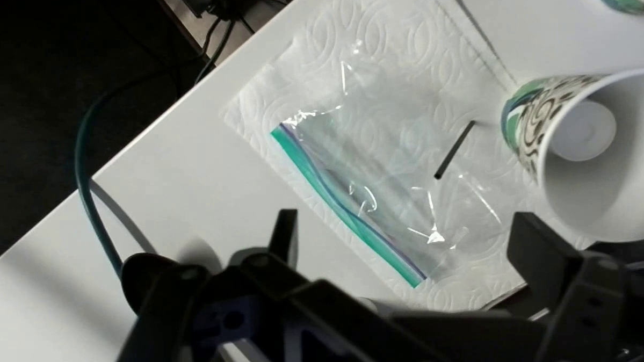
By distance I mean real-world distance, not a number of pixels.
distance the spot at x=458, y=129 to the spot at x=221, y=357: 312 millimetres
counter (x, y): x=197, y=186
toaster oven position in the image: not in this picture
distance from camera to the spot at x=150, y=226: 374 millimetres
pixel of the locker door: no locker door in view
